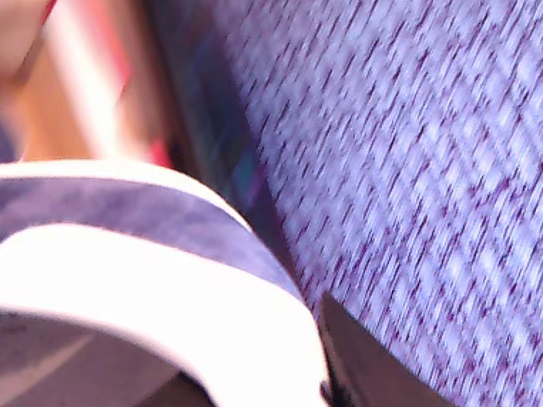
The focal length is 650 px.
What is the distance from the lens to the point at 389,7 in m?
0.303

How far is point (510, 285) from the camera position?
275 mm

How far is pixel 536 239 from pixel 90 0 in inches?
11.81

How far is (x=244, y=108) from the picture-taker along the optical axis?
1.175 ft

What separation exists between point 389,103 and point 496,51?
5.3 cm

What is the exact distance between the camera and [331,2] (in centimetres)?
32.3

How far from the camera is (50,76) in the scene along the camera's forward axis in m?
0.421

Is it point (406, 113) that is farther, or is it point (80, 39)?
point (80, 39)

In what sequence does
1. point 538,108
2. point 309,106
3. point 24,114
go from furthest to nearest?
point 24,114
point 309,106
point 538,108

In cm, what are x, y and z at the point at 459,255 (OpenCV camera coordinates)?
(8.3, 2.3, 28.7)

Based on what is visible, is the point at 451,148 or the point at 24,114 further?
the point at 24,114

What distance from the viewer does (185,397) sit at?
90mm

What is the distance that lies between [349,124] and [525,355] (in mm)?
130

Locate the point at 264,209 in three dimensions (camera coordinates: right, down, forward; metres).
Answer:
(-0.004, 0.003, 0.351)

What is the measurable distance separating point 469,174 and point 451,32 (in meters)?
0.065

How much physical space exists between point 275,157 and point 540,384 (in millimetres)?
166

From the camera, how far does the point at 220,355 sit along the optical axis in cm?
8.4

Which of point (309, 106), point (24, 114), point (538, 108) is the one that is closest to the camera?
point (538, 108)

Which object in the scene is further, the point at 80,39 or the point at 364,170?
the point at 80,39

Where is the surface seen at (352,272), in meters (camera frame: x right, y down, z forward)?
(0.040, 0.034, 0.320)

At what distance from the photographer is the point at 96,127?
0.387 meters

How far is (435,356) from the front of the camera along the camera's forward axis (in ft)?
0.971

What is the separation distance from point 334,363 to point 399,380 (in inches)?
0.48
